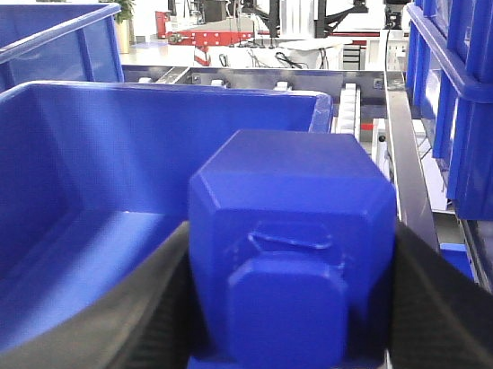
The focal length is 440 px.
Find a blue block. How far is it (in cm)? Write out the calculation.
Pixel: (292, 200)
Endpoints: (189, 250), (392, 250)
Apparent span = 392 - 189 = 203 px
Actual span ≈ 4.3 cm
Distance = focal length × actual span / apparent span = 440 × 4.3 / 203 = 9.3 cm
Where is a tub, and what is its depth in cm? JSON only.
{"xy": [91, 165], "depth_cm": 54.2}
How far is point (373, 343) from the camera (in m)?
0.096
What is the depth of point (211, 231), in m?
0.086
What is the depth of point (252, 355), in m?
0.090
